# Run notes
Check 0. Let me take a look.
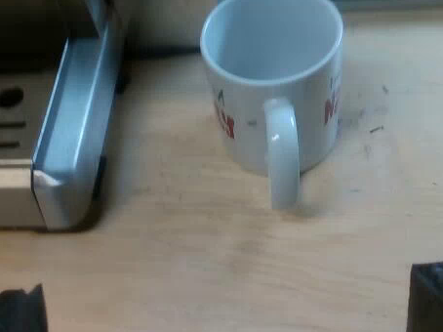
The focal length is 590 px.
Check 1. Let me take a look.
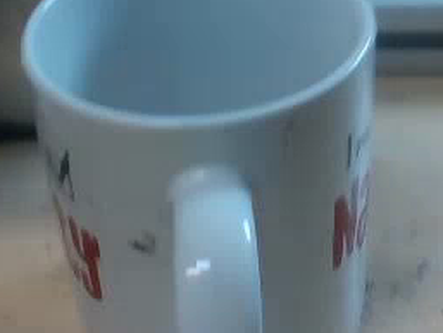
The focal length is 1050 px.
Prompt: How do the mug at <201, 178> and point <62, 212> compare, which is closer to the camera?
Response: Of the mug at <201, 178> and point <62, 212>, the one in front from the camera's view is the mug at <201, 178>.

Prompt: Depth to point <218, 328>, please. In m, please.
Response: Point <218, 328> lies at roughly 0.21 meters from the camera.

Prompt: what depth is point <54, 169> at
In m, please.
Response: Point <54, 169> sits 0.25 meters from the camera.

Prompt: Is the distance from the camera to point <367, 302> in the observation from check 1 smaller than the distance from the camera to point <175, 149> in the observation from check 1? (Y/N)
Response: N

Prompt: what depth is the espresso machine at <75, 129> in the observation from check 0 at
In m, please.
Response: The espresso machine at <75, 129> in the observation from check 0 has a depth from the camera of 0.38 meters.

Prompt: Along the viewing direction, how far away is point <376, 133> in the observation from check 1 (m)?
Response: Measured from the camera, point <376, 133> in the observation from check 1 is 0.37 meters away.

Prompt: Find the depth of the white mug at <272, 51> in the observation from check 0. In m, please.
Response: The distance between the lens and the white mug at <272, 51> in the observation from check 0 is 0.41 meters.

